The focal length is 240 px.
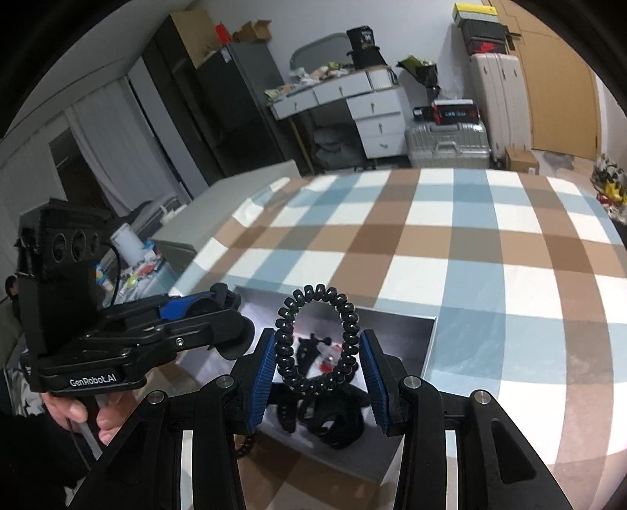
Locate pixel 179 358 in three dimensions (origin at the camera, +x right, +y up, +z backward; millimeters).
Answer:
(-122, -75, -175)

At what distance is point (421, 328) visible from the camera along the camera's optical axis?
0.14 meters

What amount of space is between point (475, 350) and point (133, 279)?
114.0 centimetres

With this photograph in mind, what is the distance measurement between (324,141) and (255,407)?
78.67 inches

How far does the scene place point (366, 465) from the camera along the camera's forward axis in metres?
0.12

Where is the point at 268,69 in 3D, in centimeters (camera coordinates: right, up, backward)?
(-44.9, 176.3, -151.8)

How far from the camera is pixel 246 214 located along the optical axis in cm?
49.1

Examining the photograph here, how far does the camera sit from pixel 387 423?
64 mm

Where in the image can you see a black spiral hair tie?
(316, 337)

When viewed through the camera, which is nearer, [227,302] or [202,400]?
[202,400]

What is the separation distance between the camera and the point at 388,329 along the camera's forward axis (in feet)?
0.50

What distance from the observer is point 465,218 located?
0.27m

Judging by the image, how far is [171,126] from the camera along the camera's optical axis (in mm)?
2068

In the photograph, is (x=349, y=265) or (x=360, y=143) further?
(x=360, y=143)

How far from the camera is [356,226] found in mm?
341

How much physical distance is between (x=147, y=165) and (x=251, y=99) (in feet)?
6.52

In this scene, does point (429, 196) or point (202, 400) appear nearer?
point (202, 400)

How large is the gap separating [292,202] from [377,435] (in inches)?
17.52

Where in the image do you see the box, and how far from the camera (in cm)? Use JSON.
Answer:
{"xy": [429, 345], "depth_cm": 11.5}
